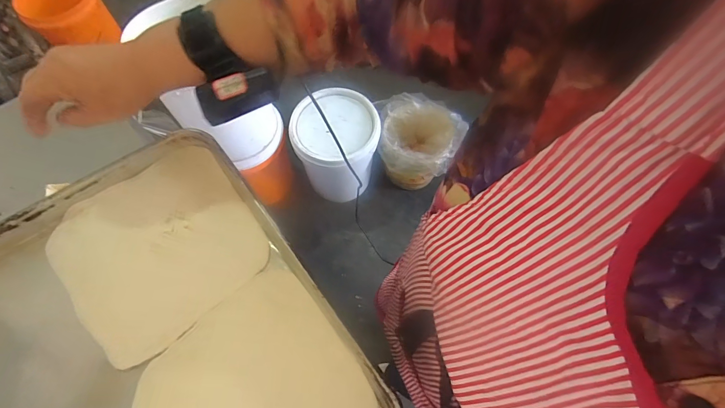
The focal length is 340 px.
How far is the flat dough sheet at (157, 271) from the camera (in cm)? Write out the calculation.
Edge pixels: (74, 307), (238, 195)
Real size ≈ 21.3 cm
Size in the image = √((238 - 74)² + (307 - 195)²) = 199 px
Distance = focal length × real size / size in the image = 340 × 21.3 / 199 = 36.4 cm
